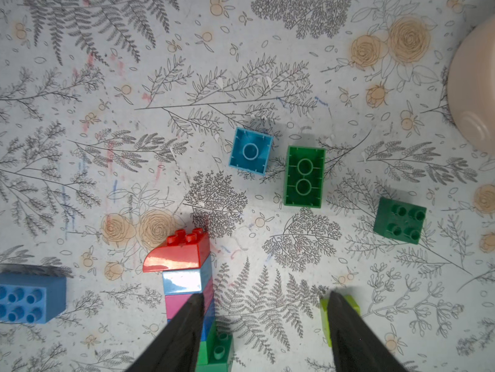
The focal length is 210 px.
My fingers reach the glossy blue brick located at (251, 149) once I move 14 mm left, 35 mm up and 109 mm forward.
